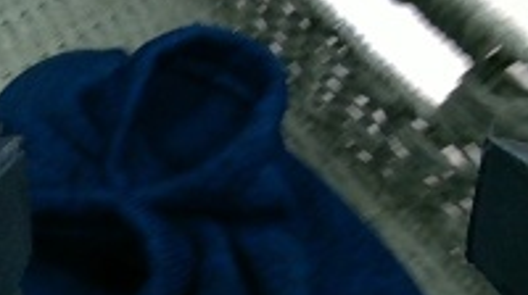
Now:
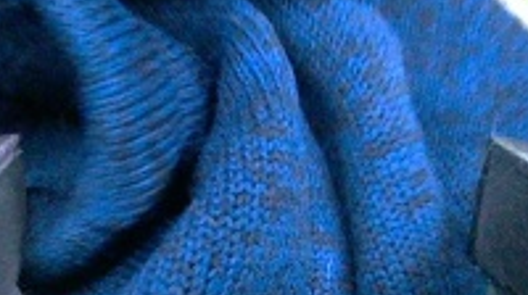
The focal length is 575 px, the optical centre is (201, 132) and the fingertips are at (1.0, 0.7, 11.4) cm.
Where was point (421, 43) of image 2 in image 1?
[329, 259]
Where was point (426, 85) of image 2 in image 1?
[330, 284]
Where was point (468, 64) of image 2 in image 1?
[358, 273]
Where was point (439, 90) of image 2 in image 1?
[338, 288]
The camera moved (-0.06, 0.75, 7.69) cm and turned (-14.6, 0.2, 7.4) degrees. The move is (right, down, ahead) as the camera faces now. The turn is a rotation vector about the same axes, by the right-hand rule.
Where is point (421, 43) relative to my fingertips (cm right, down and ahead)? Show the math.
In image 1: (329, 259)
Lens distortion: small
Corrected for the turn = (329, 259) rotated by (14.6, -0.2, -7.4) degrees = (330, 94)
Shift in x = 330 - 421 = -91 px
Pixels from centre = 330 - 201 = 129 px
Depth = (focal length * move right - pixels from centre * move ahead) / shift = (575 * (-0.06) - 129 * 7.69) / (-91) = (-34.5 - 992.01) / (-91) = -1026.51 / (-91) = 11.3 cm
Right of the camera = (x - centre x) * depth / focal length = (421 - 201) * 11.3 / 575 = 4.3 cm
Down from the camera = (y - centre y) * depth / focal length = (43 - 132) * 11.3 / 575 = -1.7 cm
Offset = (right, down, depth) - fingertips = (4.3, -1.7, 11.3) - (1.0, 0.7, 11.4) = (3.3, -2.4, -0.1) cm
Between the fingers? no
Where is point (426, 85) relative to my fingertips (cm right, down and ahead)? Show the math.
In image 1: (330, 284)
Lens distortion: small
Corrected for the turn = (330, 284) rotated by (14.6, -0.2, -7.4) degrees = (333, 117)
Shift in x = 333 - 426 = -93 px
Pixels from centre = 333 - 201 = 132 px
Depth = (focal length * move right - pixels from centre * move ahead) / shift = (575 * (-0.06) - 132 * 7.69) / (-93) = (-34.5 - 1015.08) / (-93) = -1049.58 / (-93) = 11.3 cm
Right of the camera = (x - centre x) * depth / focal length = (426 - 201) * 11.3 / 575 = 4.4 cm
Down from the camera = (y - centre y) * depth / focal length = (85 - 132) * 11.3 / 575 = -0.9 cm
Offset = (right, down, depth) - fingertips = (4.4, -0.9, 11.3) - (1.0, 0.7, 11.4) = (3.4, -1.6, -0.1) cm
Between the fingers? maybe
